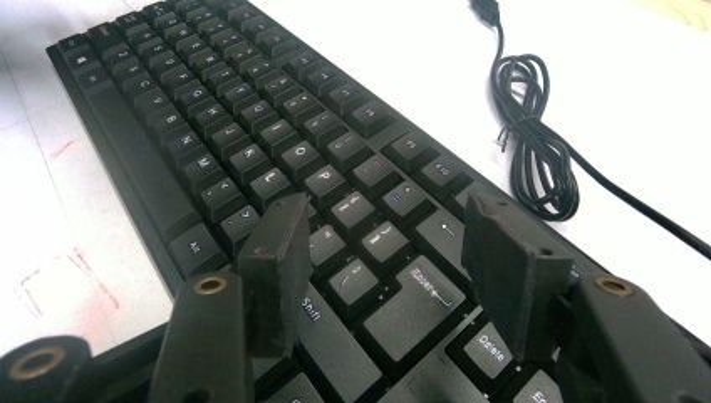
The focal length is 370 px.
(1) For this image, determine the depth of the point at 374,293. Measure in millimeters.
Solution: 128
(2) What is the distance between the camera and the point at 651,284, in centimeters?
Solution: 14.6
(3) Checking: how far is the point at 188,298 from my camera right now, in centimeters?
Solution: 6.4
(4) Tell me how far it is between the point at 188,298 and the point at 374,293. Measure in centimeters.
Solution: 7.5
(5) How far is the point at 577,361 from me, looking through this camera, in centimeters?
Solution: 6.4
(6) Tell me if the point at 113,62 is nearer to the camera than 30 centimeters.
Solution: yep
